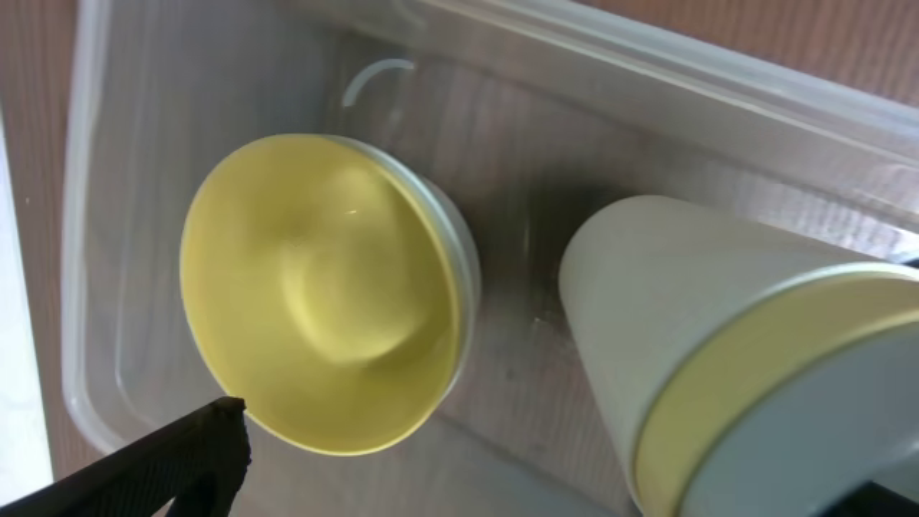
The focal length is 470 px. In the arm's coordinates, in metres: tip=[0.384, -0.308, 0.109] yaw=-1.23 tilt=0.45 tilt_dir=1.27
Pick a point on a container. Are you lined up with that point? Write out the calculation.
Container: at (550, 105)
Spot straight below the gripper: (557, 291)
Error right in the image ≈ -0.006 m
Error up in the image ≈ 0.076 m
Image right, in the arm's axes = (cos(yaw), sin(yaw)) = (cos(-1.23), sin(-1.23)) = (0.334, -0.942)
Image up, in the arm's axes = (-sin(yaw), cos(yaw)) = (0.942, 0.334)
Move = error right × image right + error up × image up = -0.006 × (0.334, -0.942) + 0.076 × (0.942, 0.334) = (0.070, 0.031) m
Goal = tip + move = (0.384, -0.308) + (0.070, 0.031) = (0.454, -0.277) m
Distance to move = √(0.070² + 0.031²) = 0.077 m
Lined up (within 0.02 m)? 0.077 ≥ 0.02, so no
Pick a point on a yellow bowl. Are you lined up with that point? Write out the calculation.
Yellow bowl: at (326, 292)
Spot straight below the gripper: (557, 291)
Error right in the image ≈ -0.107 m
Error up in the image ≈ -0.008 m
Image right, in the arm's axes = (cos(yaw), sin(yaw)) = (cos(-1.23), sin(-1.23)) = (0.334, -0.942)
Image up, in the arm's axes = (-sin(yaw), cos(yaw)) = (0.942, 0.334)
Move = error right × image right + error up × image up = -0.107 × (0.334, -0.942) + (-0.008) × (0.942, 0.334) = (-0.043, 0.098) m
Goal = tip + move = (0.384, -0.308) + (-0.043, 0.098) = (0.341, -0.210) m
Distance to move = √((-0.043)² + 0.098²) = 0.107 m
Lined up (within 0.02 m)? 0.107 ≥ 0.02, so no
